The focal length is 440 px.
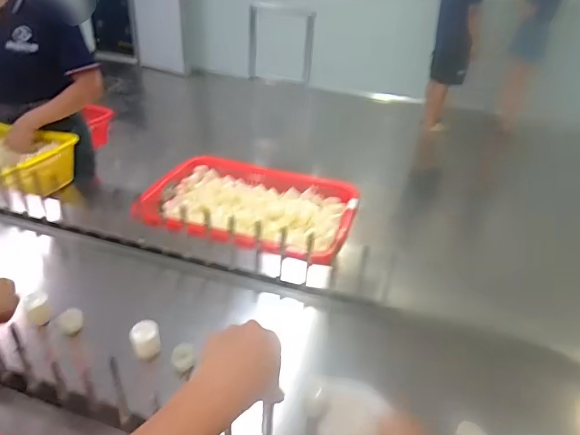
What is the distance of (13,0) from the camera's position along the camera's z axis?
4.382 feet

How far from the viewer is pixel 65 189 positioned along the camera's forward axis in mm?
1425

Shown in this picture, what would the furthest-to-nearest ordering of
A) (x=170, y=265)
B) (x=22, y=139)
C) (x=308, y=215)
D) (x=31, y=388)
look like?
(x=22, y=139), (x=308, y=215), (x=170, y=265), (x=31, y=388)

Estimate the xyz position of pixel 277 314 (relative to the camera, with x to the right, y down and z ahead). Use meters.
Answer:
(-0.024, 0.191, 0.866)

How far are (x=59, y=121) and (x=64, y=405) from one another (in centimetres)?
116.4

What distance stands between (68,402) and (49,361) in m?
0.104

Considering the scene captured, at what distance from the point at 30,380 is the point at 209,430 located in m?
0.456

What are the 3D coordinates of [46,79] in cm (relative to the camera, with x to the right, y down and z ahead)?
(-85.9, -48.8, 154.5)

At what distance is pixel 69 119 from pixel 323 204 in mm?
1005

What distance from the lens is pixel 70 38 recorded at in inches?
61.03

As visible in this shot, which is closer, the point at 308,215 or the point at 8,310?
the point at 8,310

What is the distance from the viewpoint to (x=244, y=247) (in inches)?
33.97

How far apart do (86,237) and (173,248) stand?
21.6cm

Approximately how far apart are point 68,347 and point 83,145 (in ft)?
4.117

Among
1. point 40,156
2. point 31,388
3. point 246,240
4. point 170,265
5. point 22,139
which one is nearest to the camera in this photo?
point 31,388

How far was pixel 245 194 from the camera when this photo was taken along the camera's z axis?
1237 mm

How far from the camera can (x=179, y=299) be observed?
90.5 centimetres

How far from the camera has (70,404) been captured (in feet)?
2.189

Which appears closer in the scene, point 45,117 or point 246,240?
point 246,240

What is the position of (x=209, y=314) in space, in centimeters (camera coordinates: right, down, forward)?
(-16.1, 19.3, 87.5)

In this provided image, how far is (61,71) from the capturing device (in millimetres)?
1572

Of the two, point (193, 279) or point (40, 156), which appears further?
point (40, 156)

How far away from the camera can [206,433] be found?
335mm
